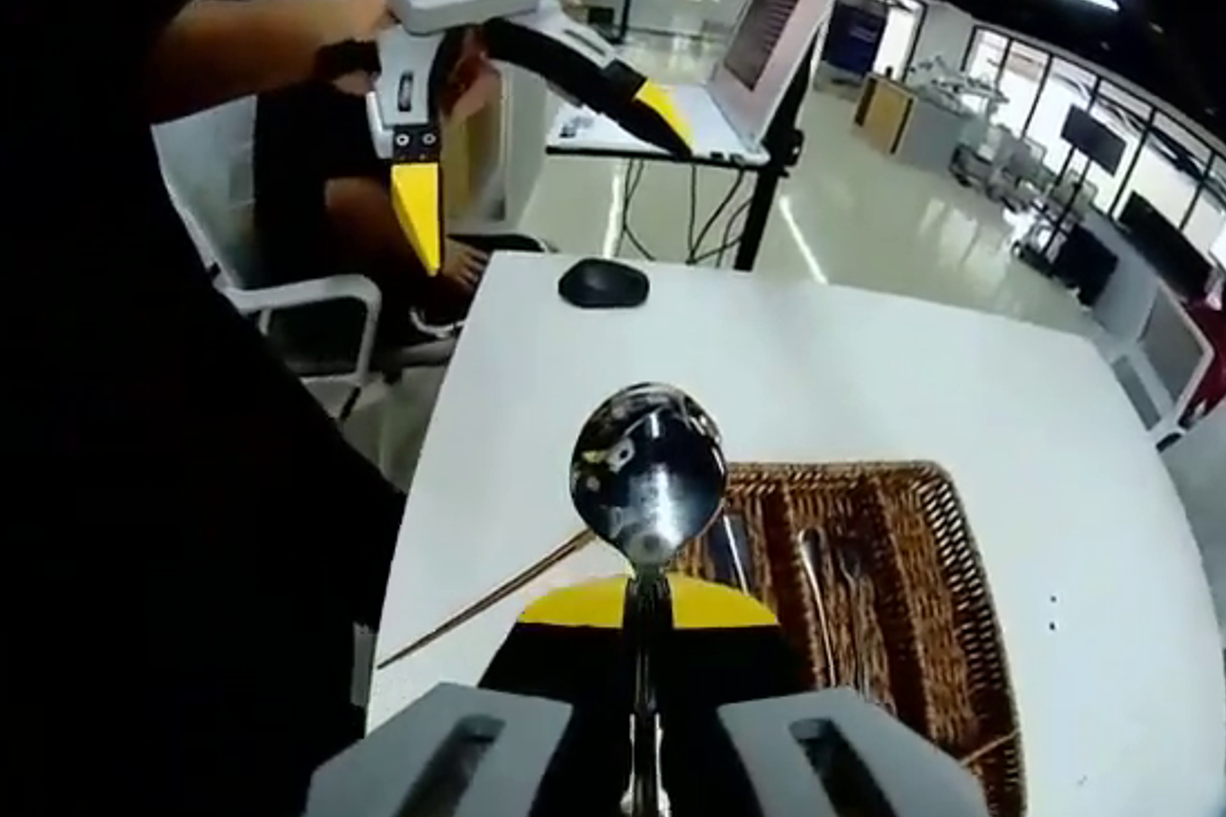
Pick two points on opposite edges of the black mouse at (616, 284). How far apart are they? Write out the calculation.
True span ≈ 10.0 cm
Endpoints: (559, 284), (648, 284)
Span in pixels = 648 − 559 = 89 px
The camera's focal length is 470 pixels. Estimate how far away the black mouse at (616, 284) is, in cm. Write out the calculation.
Depth = focal length × true span / span in pixels = 470 × 10.0 / 89 = 52.8 cm
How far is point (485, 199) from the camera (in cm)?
192.8
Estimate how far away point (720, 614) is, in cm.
8.7
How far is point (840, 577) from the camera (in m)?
0.318
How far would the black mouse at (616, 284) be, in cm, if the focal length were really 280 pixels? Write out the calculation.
Depth = focal length × true span / span in pixels = 280 × 10.0 / 89 = 31.5 cm
